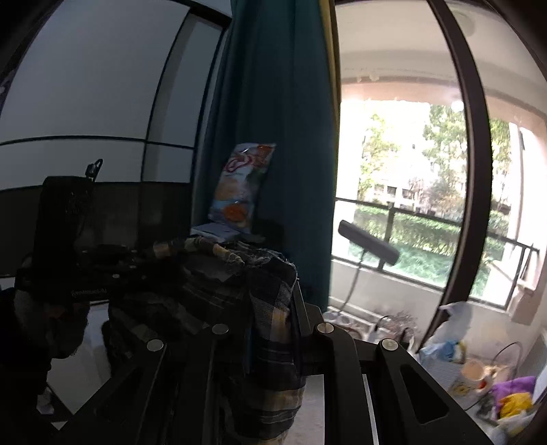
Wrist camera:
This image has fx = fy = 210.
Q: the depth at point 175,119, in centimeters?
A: Approximately 56.8 centimeters.
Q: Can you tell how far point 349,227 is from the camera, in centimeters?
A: It's about 42.6 centimeters away.
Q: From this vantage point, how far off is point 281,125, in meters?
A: 0.600 meters.
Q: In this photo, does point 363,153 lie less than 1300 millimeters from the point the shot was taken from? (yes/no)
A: No
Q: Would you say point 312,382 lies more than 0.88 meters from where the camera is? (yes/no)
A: No
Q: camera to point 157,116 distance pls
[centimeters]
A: It's about 51.1 centimeters away.
